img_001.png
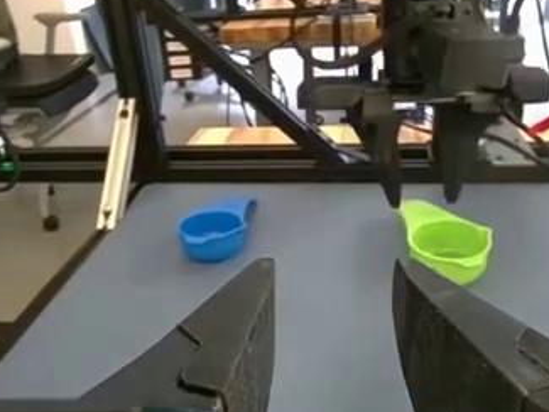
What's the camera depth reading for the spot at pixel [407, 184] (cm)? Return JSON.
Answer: {"result_cm": 58.9}
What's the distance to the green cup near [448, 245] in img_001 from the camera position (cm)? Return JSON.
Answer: {"result_cm": 44.7}
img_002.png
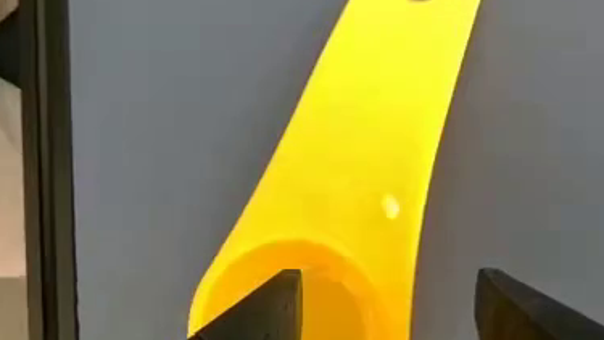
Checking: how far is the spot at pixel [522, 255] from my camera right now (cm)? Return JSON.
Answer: {"result_cm": 11.3}
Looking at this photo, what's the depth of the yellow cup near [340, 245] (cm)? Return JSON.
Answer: {"result_cm": 10.0}
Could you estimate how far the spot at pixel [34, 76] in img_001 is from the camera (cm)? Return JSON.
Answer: {"result_cm": 231.1}
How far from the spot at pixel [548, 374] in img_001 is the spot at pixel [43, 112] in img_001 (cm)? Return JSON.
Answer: {"result_cm": 243.7}
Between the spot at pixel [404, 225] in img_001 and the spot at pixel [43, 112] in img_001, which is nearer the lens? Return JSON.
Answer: {"result": "spot at pixel [404, 225] in img_001"}
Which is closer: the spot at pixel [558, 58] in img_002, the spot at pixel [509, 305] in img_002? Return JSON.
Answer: {"result": "spot at pixel [509, 305] in img_002"}
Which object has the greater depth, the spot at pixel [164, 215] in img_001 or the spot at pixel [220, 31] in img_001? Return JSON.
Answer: {"result": "spot at pixel [220, 31] in img_001"}
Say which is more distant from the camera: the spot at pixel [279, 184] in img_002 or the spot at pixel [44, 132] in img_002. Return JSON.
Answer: {"result": "spot at pixel [44, 132] in img_002"}
